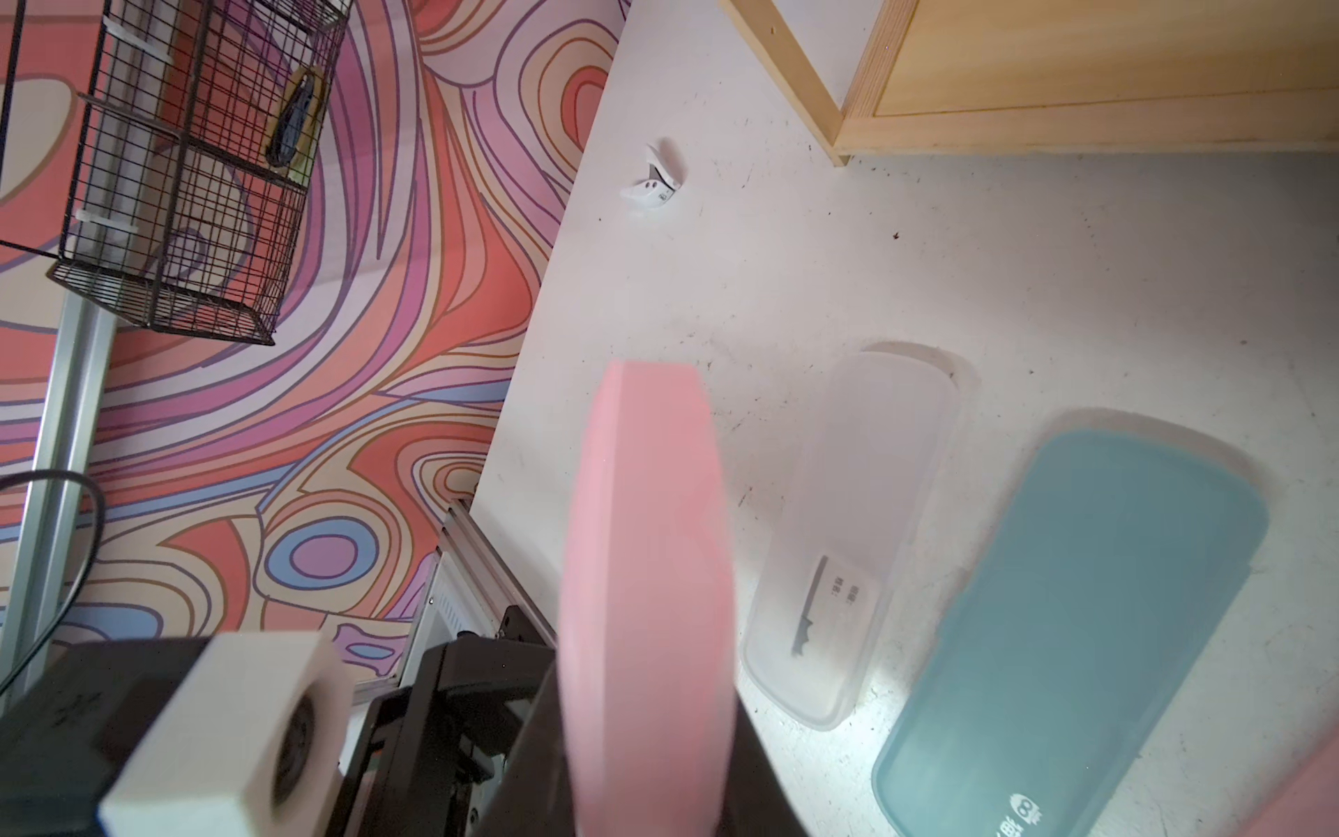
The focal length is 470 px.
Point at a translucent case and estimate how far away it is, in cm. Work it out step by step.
Position in the image: (856, 521)
Endpoints: (781, 708), (906, 356)
Apparent size = √((906 - 781)² + (708 - 356)²) = 374 px
Real size ≈ 21.8 cm
Depth = focal length × real size / apparent size = 470 × 21.8 / 374 = 27.4 cm
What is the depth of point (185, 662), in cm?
8.8
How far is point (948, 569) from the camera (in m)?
0.26
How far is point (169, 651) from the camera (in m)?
0.09
